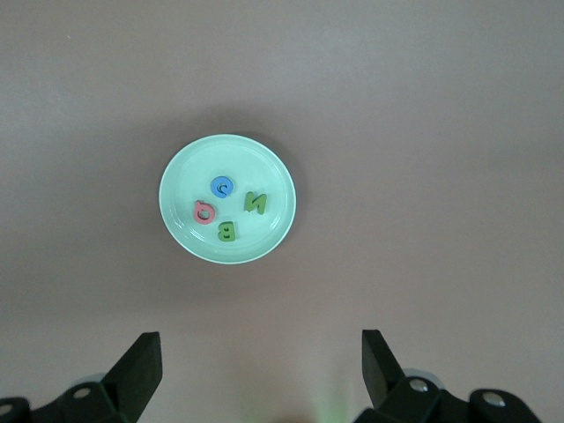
The lateral shift required before the jaws line up with the small green letter at (253, 203) is 3.2 cm to the left.
The pale mint green plate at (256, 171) lies ahead of the gripper tips, along the gripper axis, by 35.3 cm.
For the fingers to line up with the pale mint green plate, the hand should shift 2.7 cm to the left.
The along-axis distance from the fingertips to the small green letter at (253, 203) works out to 35.8 cm.
